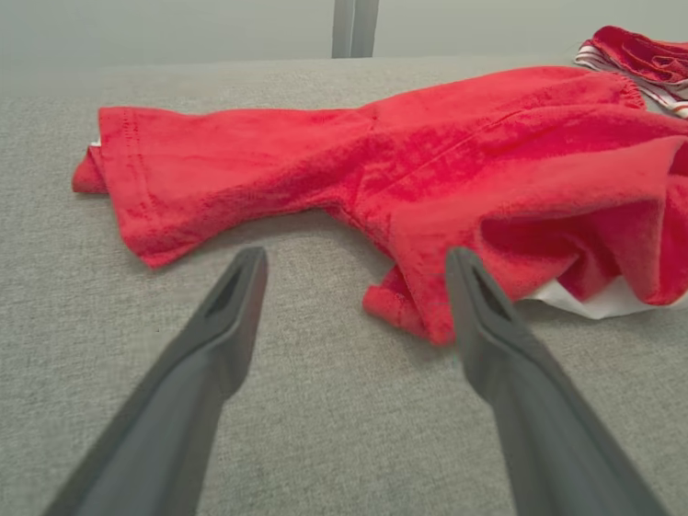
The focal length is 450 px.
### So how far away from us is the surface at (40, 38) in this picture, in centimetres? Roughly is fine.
57 centimetres

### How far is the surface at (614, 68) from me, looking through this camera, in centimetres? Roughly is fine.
43 centimetres

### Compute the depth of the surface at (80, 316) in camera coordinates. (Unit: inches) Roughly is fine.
7 inches

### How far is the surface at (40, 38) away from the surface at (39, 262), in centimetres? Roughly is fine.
56 centimetres

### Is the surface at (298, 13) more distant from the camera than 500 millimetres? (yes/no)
yes

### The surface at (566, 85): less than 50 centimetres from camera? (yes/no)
yes

